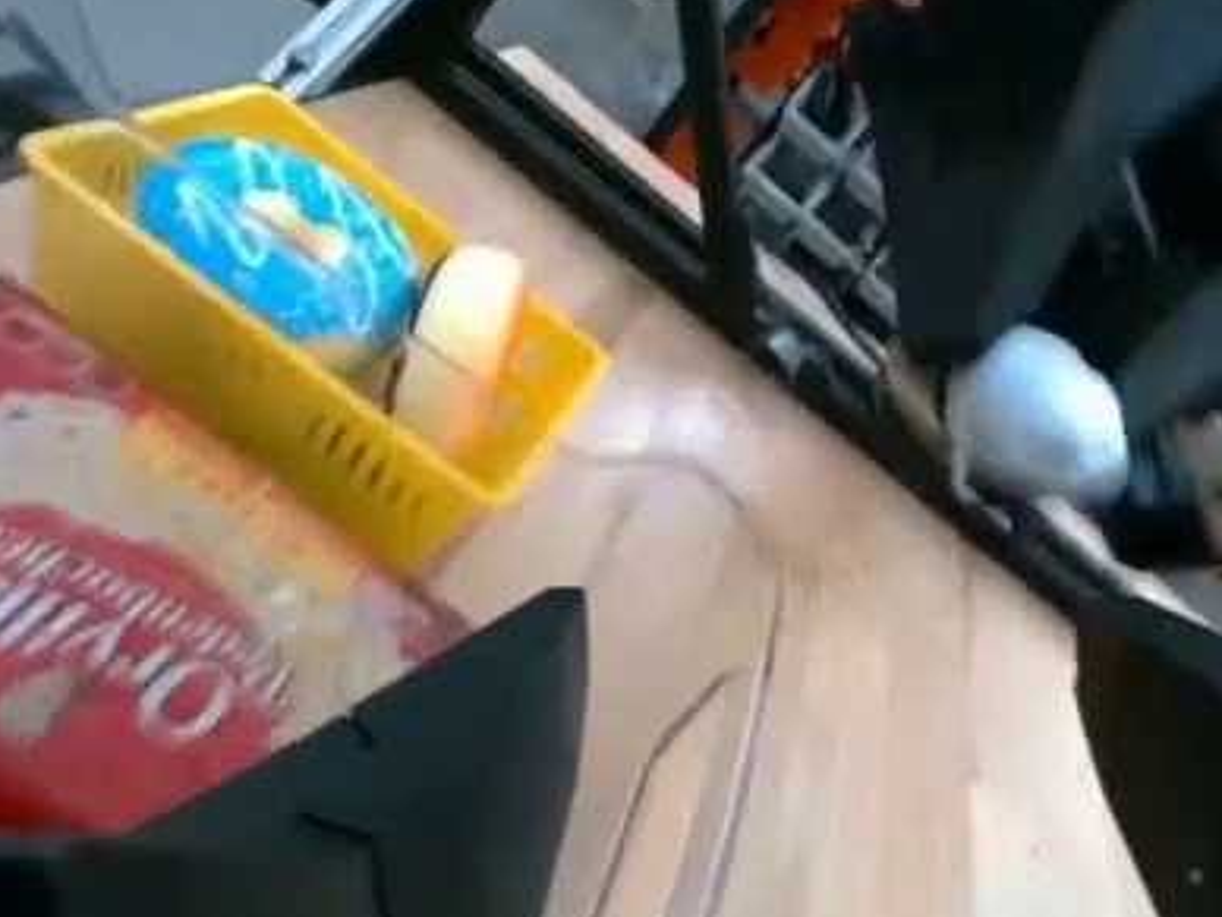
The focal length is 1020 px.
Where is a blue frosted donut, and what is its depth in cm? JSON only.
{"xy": [341, 300], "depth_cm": 28.0}
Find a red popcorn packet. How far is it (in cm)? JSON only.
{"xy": [70, 603], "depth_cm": 18.9}
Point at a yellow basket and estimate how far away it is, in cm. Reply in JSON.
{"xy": [203, 351], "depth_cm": 26.8}
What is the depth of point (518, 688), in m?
0.081
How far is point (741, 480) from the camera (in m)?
0.493
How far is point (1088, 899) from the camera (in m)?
0.435
